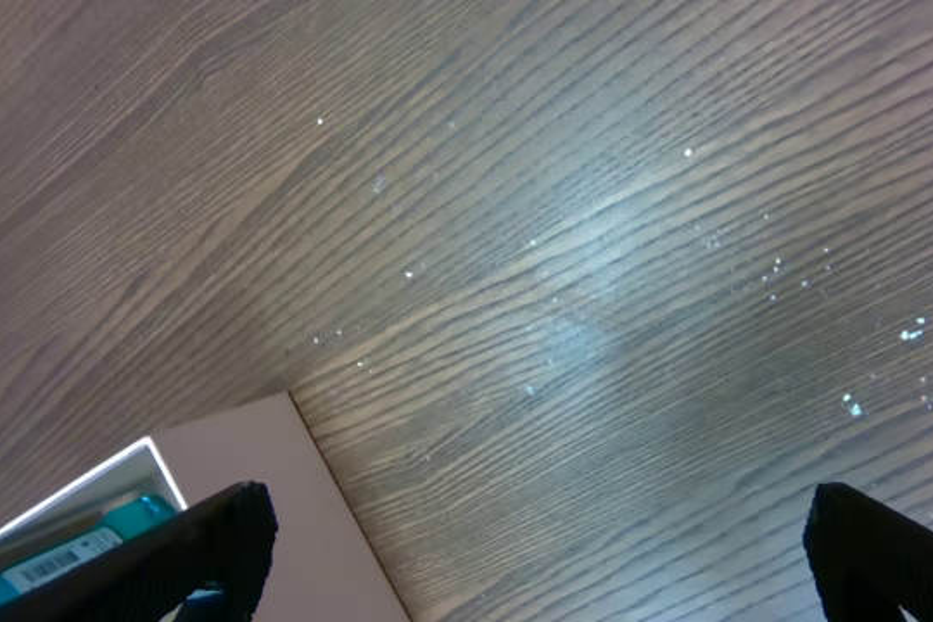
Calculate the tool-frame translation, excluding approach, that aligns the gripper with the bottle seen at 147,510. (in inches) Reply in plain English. You'd move 10 inches left and 8 inches down.
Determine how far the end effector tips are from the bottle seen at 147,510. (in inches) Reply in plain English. approx 15 inches
